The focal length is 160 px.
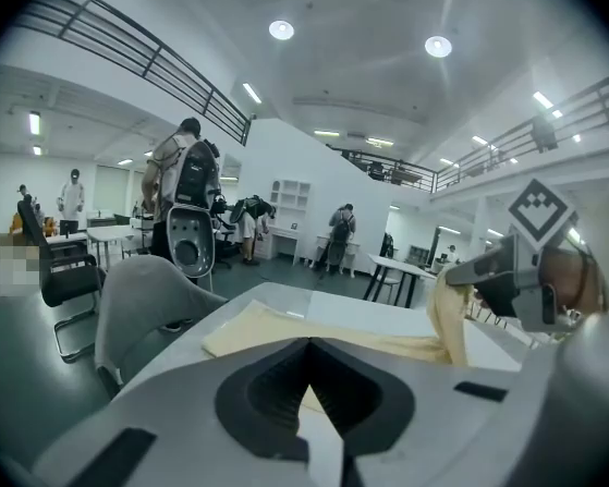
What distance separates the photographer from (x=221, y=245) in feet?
8.52

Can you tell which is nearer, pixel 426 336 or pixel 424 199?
pixel 426 336

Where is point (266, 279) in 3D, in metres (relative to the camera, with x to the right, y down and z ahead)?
(-0.629, 0.589, 2.633)

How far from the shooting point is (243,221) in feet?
9.53

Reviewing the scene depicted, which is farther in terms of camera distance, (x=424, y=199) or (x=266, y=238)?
(x=424, y=199)

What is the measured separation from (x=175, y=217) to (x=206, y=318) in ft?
2.93

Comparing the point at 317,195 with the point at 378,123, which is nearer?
the point at 317,195

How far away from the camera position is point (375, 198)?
149.84 inches

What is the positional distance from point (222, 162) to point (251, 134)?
137.7 centimetres

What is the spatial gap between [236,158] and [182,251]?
4157 mm

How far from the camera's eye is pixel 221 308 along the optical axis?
40.1 centimetres

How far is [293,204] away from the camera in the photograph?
4057mm

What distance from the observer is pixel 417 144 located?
6.21 metres

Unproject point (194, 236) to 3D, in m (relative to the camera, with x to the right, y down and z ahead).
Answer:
(-0.759, -0.054, 1.024)

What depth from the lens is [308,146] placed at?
3.93 meters

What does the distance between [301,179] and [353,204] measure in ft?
4.70

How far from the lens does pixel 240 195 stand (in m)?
4.38

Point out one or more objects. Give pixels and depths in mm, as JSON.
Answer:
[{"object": "flat legs", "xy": [281, 329], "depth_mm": 352}]
